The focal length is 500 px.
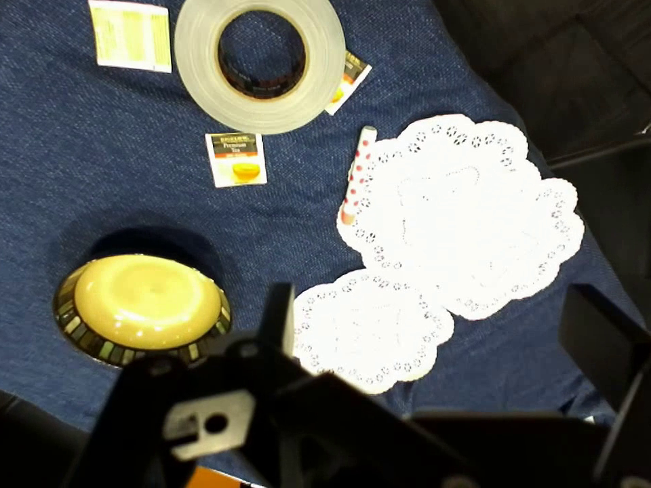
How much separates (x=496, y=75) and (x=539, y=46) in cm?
12.3

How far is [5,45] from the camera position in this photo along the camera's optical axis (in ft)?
1.45

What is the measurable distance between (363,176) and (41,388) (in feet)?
1.83

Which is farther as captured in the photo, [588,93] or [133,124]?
[588,93]

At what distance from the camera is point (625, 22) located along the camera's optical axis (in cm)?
127.5

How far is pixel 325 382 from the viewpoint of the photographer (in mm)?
96

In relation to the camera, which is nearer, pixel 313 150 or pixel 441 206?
pixel 313 150

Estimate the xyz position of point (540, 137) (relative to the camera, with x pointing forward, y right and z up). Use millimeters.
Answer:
(1453, 633, 314)

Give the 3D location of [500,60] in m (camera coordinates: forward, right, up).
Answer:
(1.300, 0.458, 0.481)

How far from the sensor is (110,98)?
0.48 metres

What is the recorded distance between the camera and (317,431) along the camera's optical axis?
85 mm

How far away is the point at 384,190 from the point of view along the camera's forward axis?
59.4 cm

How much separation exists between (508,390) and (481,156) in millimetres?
525

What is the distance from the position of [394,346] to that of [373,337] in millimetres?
44

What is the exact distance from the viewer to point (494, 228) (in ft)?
2.14

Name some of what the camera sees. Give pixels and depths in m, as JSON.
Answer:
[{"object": "larger doily", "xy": [471, 224], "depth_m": 0.643}, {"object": "marker", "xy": [359, 175], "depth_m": 0.560}, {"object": "bowl", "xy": [149, 301], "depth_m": 0.634}]

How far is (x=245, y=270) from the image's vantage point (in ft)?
2.09

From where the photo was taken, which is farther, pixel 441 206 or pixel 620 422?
pixel 441 206
